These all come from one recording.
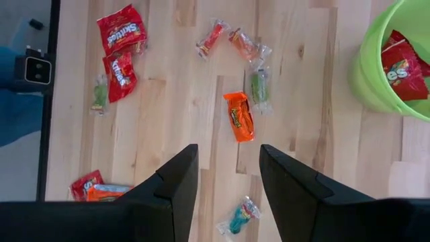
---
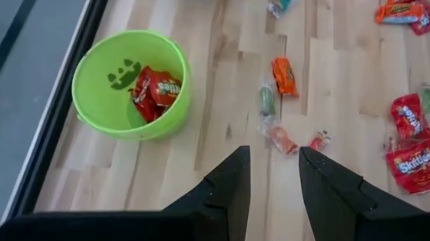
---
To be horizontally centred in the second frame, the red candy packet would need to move left.
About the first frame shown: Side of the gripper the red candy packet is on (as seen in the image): left
